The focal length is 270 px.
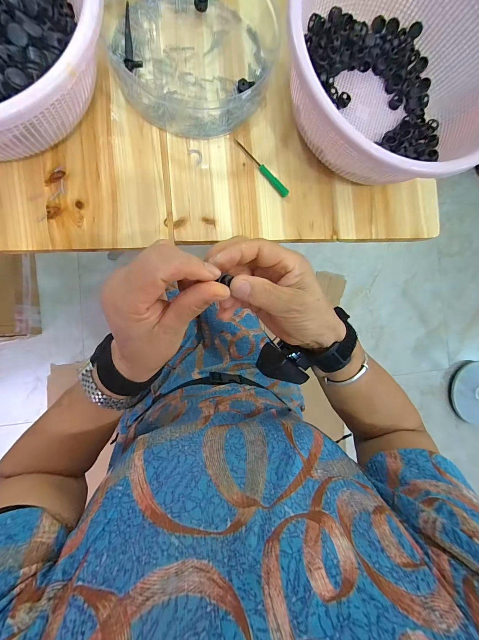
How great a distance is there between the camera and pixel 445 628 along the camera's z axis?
144 mm

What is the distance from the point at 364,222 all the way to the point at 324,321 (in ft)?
0.73

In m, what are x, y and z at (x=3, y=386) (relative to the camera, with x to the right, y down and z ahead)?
(-0.868, 0.244, 0.983)

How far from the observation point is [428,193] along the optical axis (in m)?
0.39

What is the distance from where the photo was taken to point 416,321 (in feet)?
4.25

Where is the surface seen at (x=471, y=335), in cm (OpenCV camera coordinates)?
(121.5, 8.0, 140.0)

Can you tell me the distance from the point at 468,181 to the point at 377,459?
163.0 centimetres

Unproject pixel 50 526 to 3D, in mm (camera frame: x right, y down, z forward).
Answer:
(-141, 154, 199)

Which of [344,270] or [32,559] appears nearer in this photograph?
[32,559]

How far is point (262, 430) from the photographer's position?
0.27 metres

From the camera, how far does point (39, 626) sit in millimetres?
133

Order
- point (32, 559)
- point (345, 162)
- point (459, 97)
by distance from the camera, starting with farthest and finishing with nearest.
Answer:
point (459, 97)
point (345, 162)
point (32, 559)

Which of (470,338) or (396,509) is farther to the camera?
(470,338)

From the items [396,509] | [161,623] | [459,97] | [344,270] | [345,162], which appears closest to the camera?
[161,623]

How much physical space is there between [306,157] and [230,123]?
0.11 metres

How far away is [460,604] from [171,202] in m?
0.42

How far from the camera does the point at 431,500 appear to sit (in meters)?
0.22

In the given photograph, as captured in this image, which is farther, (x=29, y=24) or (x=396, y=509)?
(x=29, y=24)

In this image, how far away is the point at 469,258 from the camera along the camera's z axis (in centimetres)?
136.2

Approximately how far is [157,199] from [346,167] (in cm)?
23.5

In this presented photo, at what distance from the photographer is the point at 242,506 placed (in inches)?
7.43

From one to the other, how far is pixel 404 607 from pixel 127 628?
0.15 meters

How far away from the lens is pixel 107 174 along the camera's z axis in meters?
0.32
